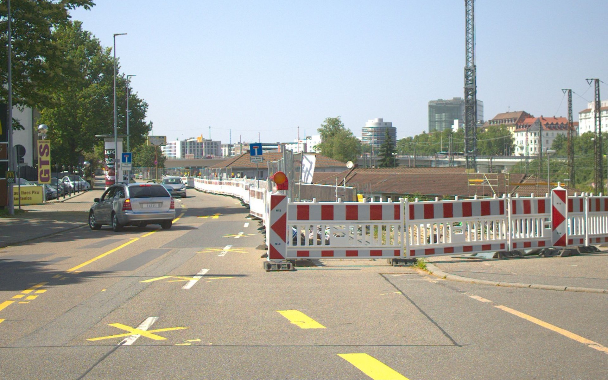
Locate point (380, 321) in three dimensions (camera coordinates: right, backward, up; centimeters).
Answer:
(80, -1118, -138)

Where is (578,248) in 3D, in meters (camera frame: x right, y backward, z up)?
(4.91, -19.25, -1.09)

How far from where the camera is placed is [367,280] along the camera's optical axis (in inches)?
608

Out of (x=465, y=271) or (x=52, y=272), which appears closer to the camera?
(x=465, y=271)

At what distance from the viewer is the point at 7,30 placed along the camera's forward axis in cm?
4231

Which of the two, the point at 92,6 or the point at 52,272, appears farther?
the point at 92,6

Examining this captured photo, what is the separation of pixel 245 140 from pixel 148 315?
131 ft

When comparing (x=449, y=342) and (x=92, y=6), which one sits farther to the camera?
(x=92, y=6)

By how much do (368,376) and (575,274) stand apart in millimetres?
8475

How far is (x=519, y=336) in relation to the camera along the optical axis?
1002 cm

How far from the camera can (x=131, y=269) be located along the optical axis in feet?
58.0

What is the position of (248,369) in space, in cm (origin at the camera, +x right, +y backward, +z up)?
(-41, -836, -141)

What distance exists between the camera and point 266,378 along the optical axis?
791cm

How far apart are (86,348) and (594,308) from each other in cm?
571

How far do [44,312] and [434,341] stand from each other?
4.61m

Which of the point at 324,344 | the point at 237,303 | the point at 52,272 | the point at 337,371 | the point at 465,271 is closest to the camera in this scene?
the point at 337,371

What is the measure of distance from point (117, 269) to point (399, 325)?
796 centimetres

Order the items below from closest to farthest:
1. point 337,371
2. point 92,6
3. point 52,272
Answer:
point 337,371 → point 52,272 → point 92,6

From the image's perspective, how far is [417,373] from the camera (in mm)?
7970

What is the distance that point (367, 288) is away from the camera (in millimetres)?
14361

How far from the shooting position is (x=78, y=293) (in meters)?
13.9

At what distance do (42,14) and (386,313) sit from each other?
3522 cm

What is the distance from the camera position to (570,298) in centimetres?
1298
